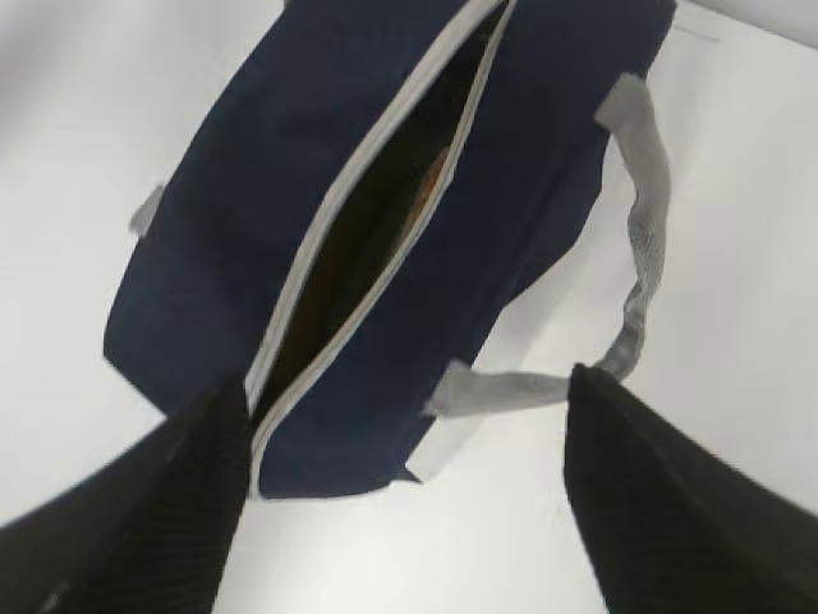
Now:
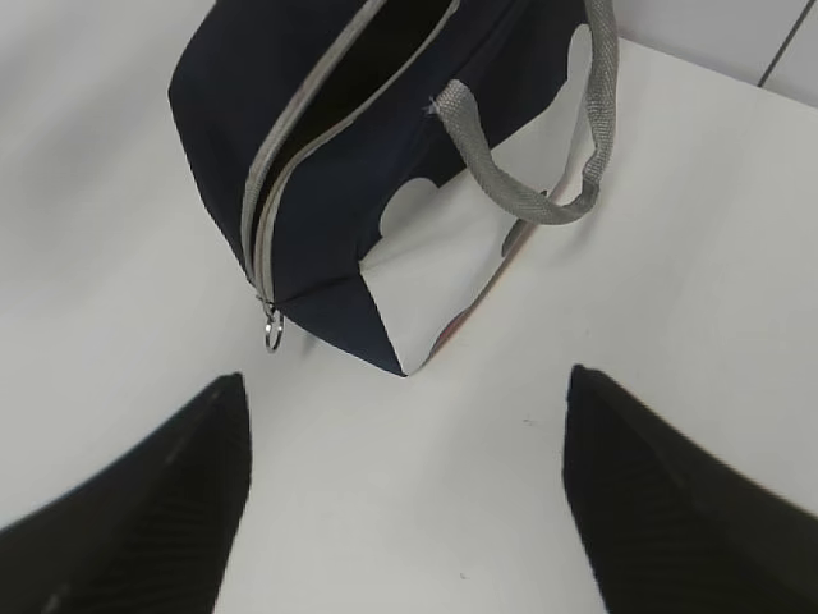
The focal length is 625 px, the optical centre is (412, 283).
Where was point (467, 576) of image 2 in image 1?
out of view
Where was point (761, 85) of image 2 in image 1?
out of view
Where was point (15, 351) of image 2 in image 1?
[18, 458]
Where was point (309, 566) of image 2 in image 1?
out of view
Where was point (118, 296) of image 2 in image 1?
[106, 390]
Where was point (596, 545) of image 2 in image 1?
on the gripper
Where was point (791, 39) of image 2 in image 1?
out of view
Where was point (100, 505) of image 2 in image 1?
on the gripper
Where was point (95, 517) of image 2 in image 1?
on the gripper
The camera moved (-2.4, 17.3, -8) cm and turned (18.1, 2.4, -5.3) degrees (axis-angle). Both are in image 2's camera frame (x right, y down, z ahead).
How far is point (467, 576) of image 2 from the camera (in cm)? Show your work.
Same point in image 1: out of view, so can't triangulate
Depth by eye ≈ 36.3 cm
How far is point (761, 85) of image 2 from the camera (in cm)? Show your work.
Same point in image 1: out of view, so can't triangulate
Depth by eye ≈ 51.0 cm
